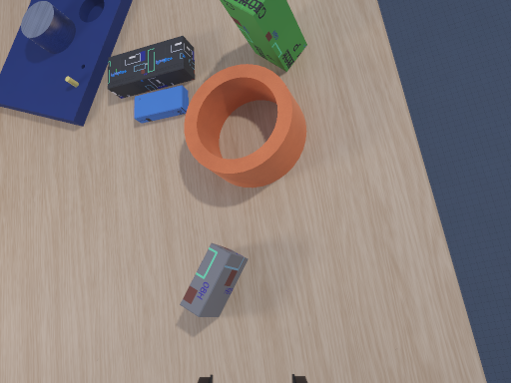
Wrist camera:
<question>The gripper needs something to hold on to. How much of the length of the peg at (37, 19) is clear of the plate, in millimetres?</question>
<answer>roughly 35 millimeters</answer>
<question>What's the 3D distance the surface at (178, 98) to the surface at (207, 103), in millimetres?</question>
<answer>roughly 59 millimeters</answer>
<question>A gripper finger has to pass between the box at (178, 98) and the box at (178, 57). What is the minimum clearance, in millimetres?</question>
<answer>roughly 10 millimeters</answer>
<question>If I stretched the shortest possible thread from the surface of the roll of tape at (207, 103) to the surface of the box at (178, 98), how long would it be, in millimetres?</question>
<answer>roughly 30 millimeters</answer>
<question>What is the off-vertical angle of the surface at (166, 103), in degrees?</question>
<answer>roughly 90°</answer>
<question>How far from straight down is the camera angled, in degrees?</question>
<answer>roughly 25°</answer>
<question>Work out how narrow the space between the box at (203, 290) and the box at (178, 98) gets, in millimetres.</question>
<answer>roughly 151 millimeters</answer>
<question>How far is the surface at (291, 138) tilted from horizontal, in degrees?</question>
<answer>roughly 90°</answer>
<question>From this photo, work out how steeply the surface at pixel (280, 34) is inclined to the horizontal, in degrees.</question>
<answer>roughly 90°</answer>
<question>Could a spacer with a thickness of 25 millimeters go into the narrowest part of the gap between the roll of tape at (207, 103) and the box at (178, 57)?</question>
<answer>yes</answer>
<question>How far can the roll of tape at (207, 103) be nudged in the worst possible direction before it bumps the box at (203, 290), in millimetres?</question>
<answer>roughly 59 millimeters</answer>
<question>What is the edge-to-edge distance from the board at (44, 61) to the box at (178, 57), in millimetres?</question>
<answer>roughly 23 millimeters</answer>
